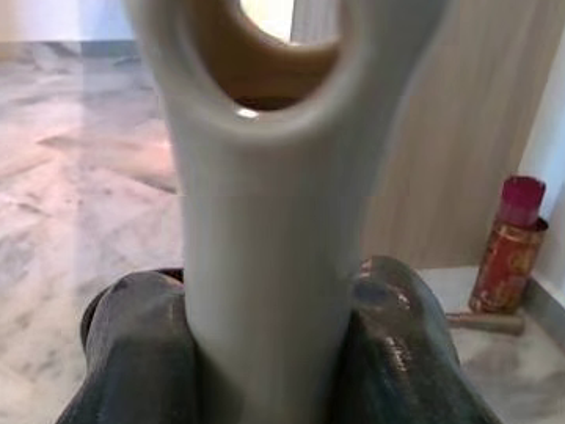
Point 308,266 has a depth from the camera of 7 centimeters.
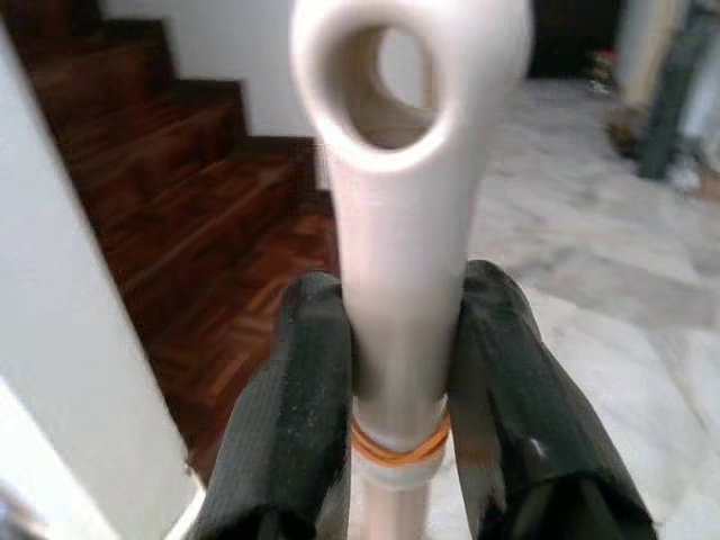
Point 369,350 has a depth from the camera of 8 centimeters.
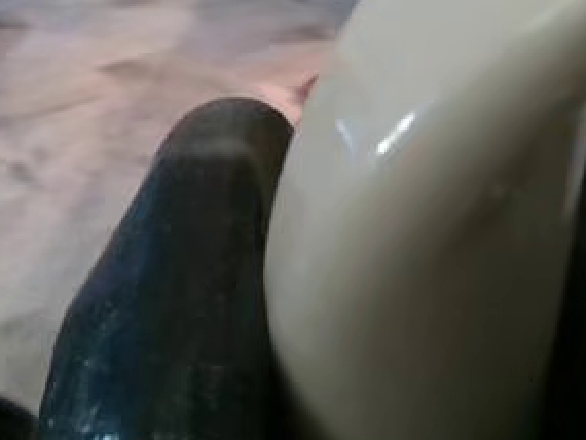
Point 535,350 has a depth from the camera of 6 centimeters.
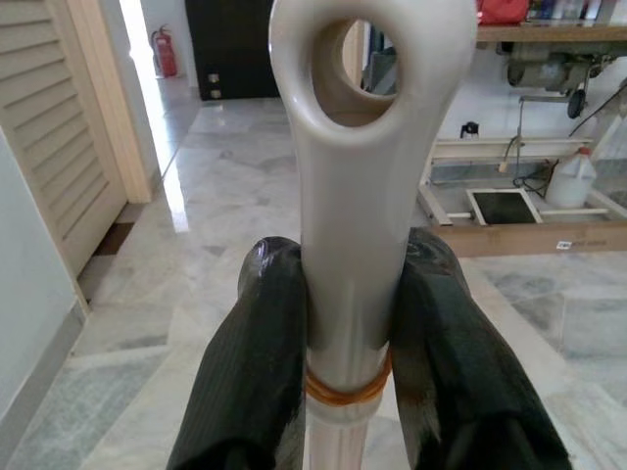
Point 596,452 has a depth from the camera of 81 centimeters.
